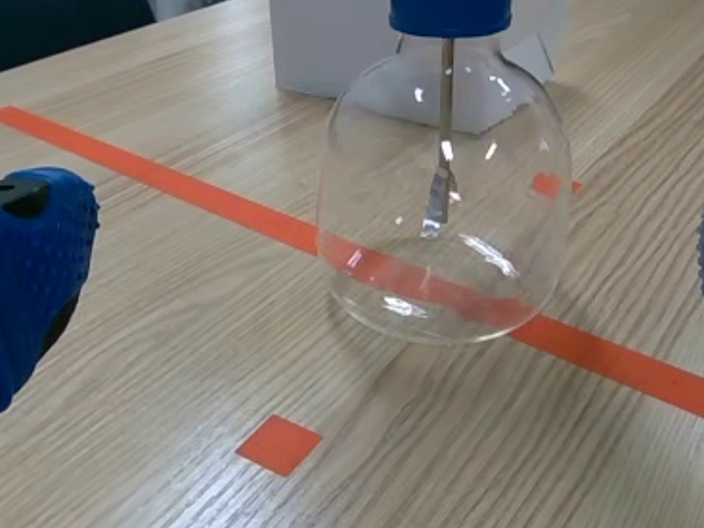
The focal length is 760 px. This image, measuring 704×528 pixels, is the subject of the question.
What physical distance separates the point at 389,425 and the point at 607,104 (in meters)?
0.34

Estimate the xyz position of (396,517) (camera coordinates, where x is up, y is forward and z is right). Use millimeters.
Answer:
(-82, 249, 14)

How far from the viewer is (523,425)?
0.924 ft

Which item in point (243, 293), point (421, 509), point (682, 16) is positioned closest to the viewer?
point (421, 509)

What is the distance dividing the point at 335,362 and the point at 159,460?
3.11 inches

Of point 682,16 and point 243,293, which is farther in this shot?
point 682,16

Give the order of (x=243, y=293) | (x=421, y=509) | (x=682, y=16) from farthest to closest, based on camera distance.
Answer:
(x=682, y=16) → (x=243, y=293) → (x=421, y=509)

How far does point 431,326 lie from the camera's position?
281 mm

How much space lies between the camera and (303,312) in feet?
1.10

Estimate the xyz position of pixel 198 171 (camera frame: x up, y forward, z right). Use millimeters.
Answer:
(56, 448, -93)

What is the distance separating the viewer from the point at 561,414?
28.6cm

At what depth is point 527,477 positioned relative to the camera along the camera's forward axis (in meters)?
0.26

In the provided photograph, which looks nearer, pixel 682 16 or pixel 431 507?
pixel 431 507

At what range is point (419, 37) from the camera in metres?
0.26

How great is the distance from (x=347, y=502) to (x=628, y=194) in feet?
0.84

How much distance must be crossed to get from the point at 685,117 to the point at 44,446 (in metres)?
0.44

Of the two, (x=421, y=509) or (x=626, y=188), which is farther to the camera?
(x=626, y=188)

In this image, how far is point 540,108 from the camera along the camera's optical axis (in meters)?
0.27

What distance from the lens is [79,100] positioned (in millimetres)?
543

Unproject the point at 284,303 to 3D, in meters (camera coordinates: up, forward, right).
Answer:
(-0.017, 0.341, -0.031)

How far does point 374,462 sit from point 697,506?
4.18 inches

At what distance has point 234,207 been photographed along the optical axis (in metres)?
0.41

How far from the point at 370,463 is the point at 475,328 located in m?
0.06
